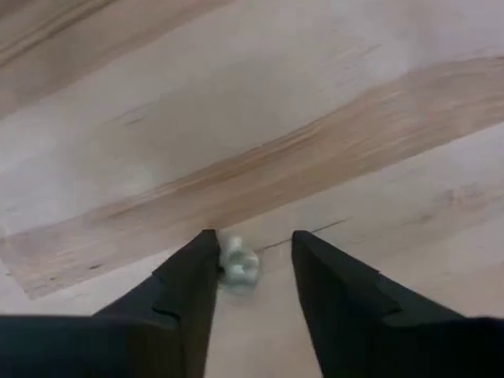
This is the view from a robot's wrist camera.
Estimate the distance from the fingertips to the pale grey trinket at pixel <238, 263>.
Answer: Estimated at 1.6 centimeters.
